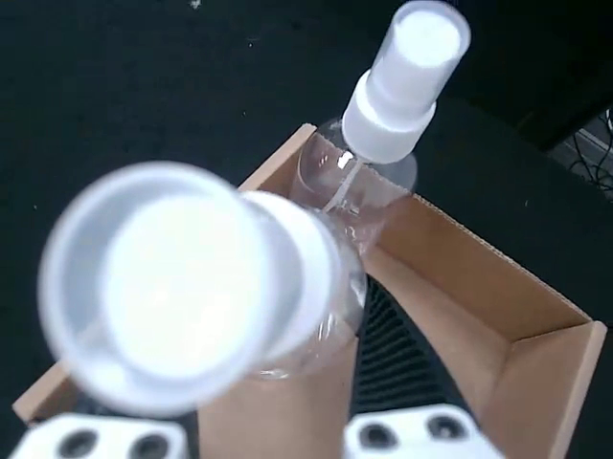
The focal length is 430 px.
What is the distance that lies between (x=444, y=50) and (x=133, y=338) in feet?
0.29

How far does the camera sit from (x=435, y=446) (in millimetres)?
75

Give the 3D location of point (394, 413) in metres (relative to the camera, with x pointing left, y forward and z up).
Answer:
(-0.017, 0.082, -0.036)

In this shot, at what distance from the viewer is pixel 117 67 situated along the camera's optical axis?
10.00 inches

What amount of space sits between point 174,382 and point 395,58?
0.08 meters

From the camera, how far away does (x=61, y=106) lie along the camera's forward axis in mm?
239

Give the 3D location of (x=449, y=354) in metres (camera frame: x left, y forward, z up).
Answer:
(-0.071, 0.208, -0.062)

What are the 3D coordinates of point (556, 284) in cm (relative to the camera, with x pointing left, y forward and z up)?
(-13.4, 23.0, -3.2)

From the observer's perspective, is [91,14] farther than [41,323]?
Yes

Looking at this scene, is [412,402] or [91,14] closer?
[412,402]

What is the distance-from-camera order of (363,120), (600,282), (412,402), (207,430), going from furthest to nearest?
1. (600,282)
2. (207,430)
3. (363,120)
4. (412,402)

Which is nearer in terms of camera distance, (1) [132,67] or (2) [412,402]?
(2) [412,402]

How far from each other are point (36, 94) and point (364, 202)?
8.03 inches

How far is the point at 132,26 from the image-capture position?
268 millimetres

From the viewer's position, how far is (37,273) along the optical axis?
202 mm

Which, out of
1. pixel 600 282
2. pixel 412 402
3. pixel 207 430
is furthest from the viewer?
pixel 600 282

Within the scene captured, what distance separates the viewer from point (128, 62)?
256 mm

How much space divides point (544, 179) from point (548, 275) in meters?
0.06

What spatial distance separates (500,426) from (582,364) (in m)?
0.04

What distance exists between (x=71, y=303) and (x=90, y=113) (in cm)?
21.7

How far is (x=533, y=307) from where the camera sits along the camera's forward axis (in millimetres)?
190

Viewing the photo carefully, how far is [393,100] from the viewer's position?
0.349ft

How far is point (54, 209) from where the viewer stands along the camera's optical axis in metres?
0.21
